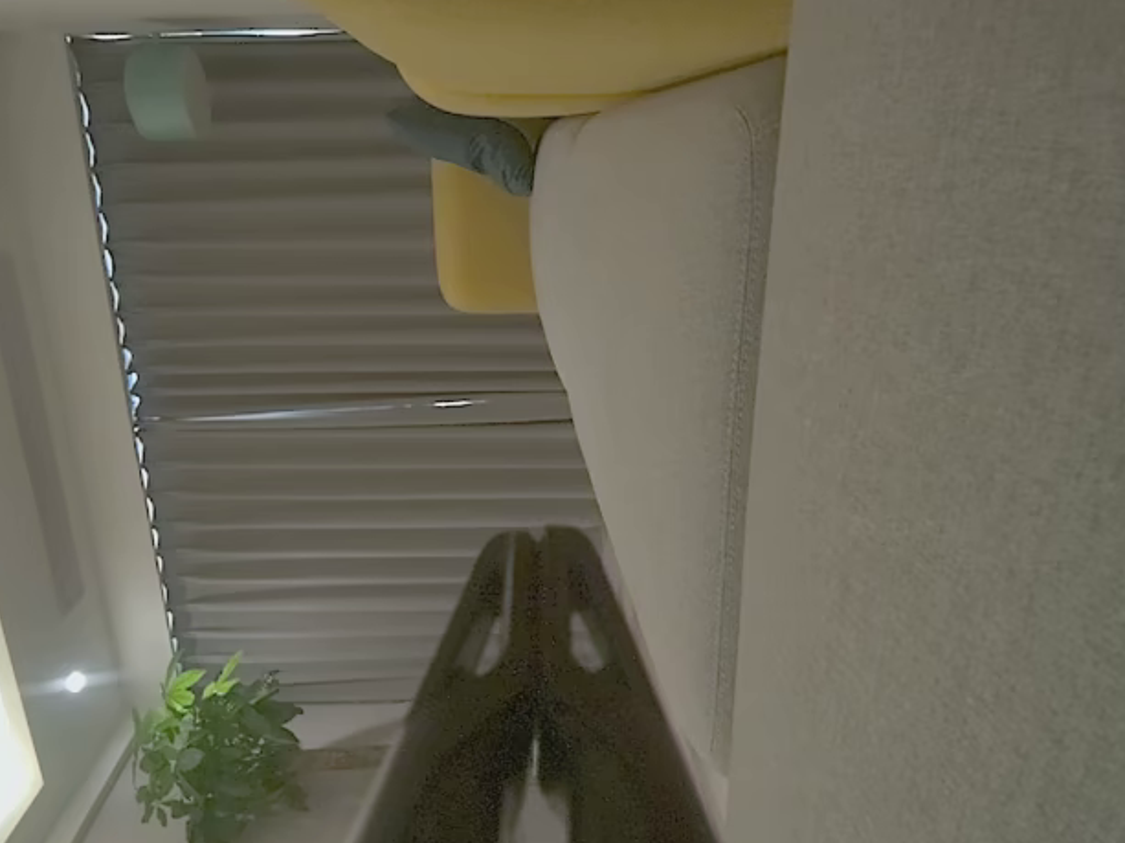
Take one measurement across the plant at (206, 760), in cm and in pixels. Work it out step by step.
Physical size ≈ 66.1 cm
Edges: (144, 809), (282, 702)
Apparent size = √((282 − 144)² + (809 − 702)²) = 175 px
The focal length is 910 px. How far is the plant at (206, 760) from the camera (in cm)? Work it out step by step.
Depth = focal length × physical size ÷ apparent size = 910 × 66.1 ÷ 175 = 343.7 cm
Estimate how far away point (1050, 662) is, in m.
0.188
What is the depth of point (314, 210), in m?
3.611
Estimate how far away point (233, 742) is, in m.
3.522
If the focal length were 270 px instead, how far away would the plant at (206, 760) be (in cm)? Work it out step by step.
Depth = focal length × physical size ÷ apparent size = 270 × 66.1 ÷ 175 = 102.0 cm
